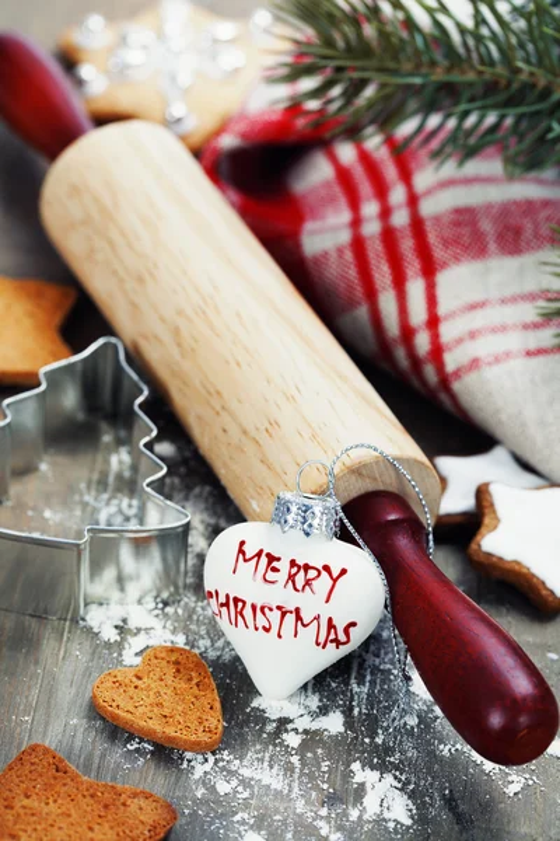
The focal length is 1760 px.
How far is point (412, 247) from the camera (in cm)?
64.8
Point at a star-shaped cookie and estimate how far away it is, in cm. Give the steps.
Position in the image: (476, 475)
Endpoints: (444, 487), (541, 477)
Size in the image = sqrt((541 - 444)**2 + (487 - 477)**2) = 98 px
Actual size ~ 3.3 cm
Distance from the camera = focal length * actual size / size in the image = 1760 * 3.3 / 98 = 59.3 cm
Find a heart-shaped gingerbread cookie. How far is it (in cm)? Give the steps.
Position in the image: (164, 700)
Endpoints: (97, 680), (221, 718)
Size in the image = sqrt((221 - 97)**2 + (718 - 680)**2) = 130 px
Actual size ~ 3.8 cm
Distance from the camera = focal length * actual size / size in the image = 1760 * 3.8 / 130 = 51.4 cm
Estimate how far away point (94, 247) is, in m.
0.629
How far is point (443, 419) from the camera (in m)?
0.631
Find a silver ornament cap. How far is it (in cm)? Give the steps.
Position in the image: (307, 513)
Endpoints: (275, 508), (339, 520)
Size in the image = sqrt((339 - 275)**2 + (520 - 508)**2) = 65 px
Actual size ~ 1.9 cm
Distance from the camera = focal length * actual size / size in the image = 1760 * 1.9 / 65 = 51.4 cm
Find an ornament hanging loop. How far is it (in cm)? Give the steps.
Position in the image: (368, 551)
Endpoints: (366, 445), (410, 680)
Size in the image = sqrt((410 - 366)**2 + (680 - 445)**2) = 239 px
Actual size ~ 7.1 cm
Distance from the camera = focal length * actual size / size in the image = 1760 * 7.1 / 239 = 52.3 cm
